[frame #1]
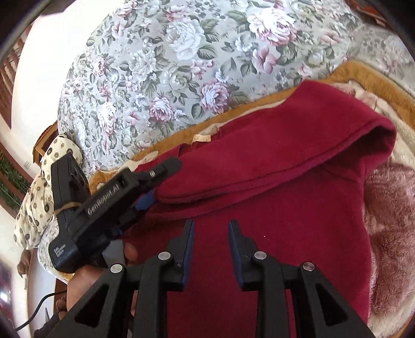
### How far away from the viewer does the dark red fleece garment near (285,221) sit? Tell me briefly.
Roughly 128 millimetres from the viewpoint.

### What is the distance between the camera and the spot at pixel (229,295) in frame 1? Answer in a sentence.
I'd say 115 millimetres.

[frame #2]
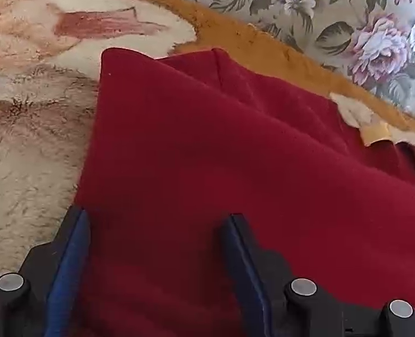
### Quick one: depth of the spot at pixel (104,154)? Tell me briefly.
126 millimetres.

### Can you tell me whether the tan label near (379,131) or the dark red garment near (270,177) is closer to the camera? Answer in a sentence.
Pretty sure it's the dark red garment.

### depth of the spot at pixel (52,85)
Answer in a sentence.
It's roughly 153 millimetres from the lens.

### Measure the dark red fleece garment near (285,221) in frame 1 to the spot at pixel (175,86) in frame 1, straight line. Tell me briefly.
Around 398 millimetres, point to point.

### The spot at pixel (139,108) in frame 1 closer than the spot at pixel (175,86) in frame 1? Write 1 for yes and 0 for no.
0

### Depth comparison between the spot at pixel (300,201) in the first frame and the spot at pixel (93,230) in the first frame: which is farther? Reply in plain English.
The spot at pixel (300,201) in the first frame, I'd say.

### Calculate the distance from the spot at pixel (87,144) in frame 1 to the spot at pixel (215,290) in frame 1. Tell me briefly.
Best guess: 743 millimetres.

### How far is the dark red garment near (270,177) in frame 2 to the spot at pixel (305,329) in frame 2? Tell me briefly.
79 millimetres

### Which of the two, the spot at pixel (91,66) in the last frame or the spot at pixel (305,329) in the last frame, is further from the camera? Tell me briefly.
The spot at pixel (91,66) in the last frame.

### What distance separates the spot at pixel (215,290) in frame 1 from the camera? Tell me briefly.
123 millimetres.

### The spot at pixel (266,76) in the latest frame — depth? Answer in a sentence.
That's 210 millimetres.

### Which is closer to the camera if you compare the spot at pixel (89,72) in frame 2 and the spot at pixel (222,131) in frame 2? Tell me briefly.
The spot at pixel (222,131) in frame 2, I think.

